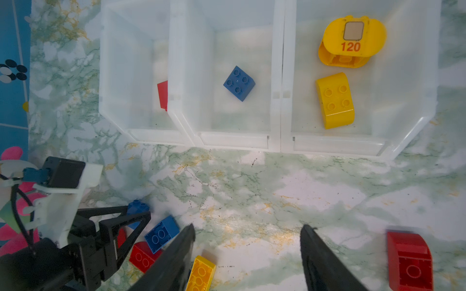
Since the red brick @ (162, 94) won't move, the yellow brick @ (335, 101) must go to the left in the image to meet it.
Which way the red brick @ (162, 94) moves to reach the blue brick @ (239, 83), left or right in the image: right.
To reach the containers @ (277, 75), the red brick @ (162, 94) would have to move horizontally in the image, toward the right.
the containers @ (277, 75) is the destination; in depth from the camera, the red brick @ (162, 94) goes closer
